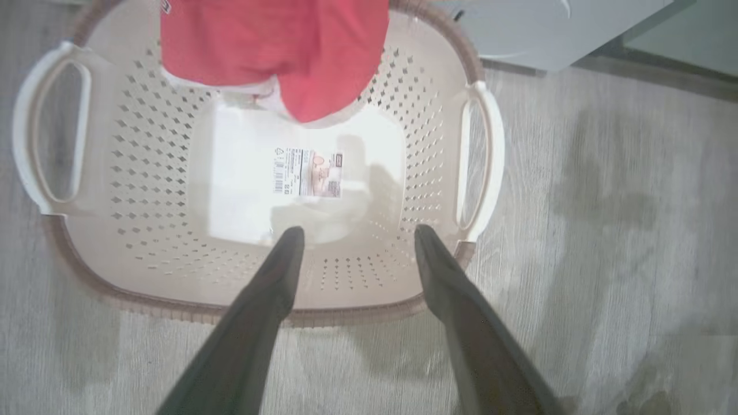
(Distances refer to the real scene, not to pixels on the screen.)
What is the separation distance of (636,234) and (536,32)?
33.0 cm

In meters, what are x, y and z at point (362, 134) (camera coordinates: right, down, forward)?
(-0.007, -0.106, 0.358)

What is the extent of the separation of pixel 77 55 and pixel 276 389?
0.380 metres

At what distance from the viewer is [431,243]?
0.095 metres

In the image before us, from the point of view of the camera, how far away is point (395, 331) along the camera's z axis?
36.4 cm

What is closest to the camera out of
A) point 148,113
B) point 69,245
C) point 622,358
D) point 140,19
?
point 69,245

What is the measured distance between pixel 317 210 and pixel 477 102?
216 millimetres

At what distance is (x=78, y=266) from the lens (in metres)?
0.186

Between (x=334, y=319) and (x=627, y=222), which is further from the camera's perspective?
(x=627, y=222)

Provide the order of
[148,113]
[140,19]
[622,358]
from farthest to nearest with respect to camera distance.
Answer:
[622,358]
[148,113]
[140,19]

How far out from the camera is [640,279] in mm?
401

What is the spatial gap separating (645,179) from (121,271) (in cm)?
63.6

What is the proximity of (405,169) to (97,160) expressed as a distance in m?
0.294

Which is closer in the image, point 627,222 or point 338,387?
point 338,387

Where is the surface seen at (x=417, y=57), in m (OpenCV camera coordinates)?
(0.042, -0.140, 0.244)

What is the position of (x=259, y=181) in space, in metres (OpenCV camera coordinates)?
(-0.134, -0.045, 0.346)

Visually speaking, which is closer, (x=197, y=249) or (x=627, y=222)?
(x=197, y=249)

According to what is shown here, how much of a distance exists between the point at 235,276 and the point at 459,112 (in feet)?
0.794

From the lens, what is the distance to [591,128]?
0.396 meters

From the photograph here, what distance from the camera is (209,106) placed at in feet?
1.091

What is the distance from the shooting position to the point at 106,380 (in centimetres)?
33.1

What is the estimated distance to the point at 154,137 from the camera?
27.9 centimetres

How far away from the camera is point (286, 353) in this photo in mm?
351
